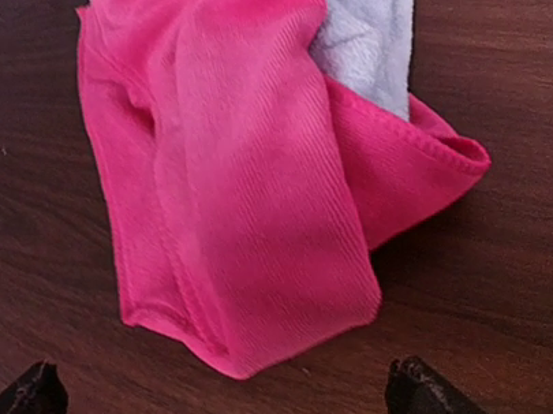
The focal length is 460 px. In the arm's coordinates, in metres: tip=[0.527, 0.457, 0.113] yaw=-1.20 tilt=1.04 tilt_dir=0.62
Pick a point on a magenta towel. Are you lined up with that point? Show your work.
Magenta towel: at (257, 179)
Where the gripper would land if lowered straight down: (317, 394)
Error right in the image ≈ 0.003 m
Error up in the image ≈ 0.061 m
Image right, in the arm's axes = (cos(yaw), sin(yaw)) = (cos(-1.20), sin(-1.20)) = (0.362, -0.932)
Image up, in the arm's axes = (-sin(yaw), cos(yaw)) = (0.932, 0.362)
Move = error right · image right + error up · image up = 0.003 · (0.362, -0.932) + 0.061 · (0.932, 0.362) = (0.058, 0.019) m
Goal = tip + move = (0.527, 0.457) + (0.058, 0.019) = (0.585, 0.476) m
Distance to move = √(0.058² + 0.019²) = 0.061 m
Lined up (within 0.02 m)? 0.061 ≥ 0.02, so no
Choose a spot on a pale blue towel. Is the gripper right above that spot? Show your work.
Pale blue towel: at (359, 48)
Where the gripper would land if lowered straight down: (317, 394)
Error right in the image ≈ 0.043 m
Error up in the image ≈ 0.112 m
Image right, in the arm's axes = (cos(yaw), sin(yaw)) = (cos(-1.20), sin(-1.20)) = (0.362, -0.932)
Image up, in the arm's axes = (-sin(yaw), cos(yaw)) = (0.932, 0.362)
Move = error right · image right + error up · image up = 0.043 · (0.362, -0.932) + 0.112 · (0.932, 0.362) = (0.120, 0.000) m
Goal = tip + move = (0.527, 0.457) + (0.120, 0.000) = (0.647, 0.457) m
Distance to move = √(0.120² + 0.000²) = 0.120 m
Lined up (within 0.02 m)? 0.120 ≥ 0.02, so no
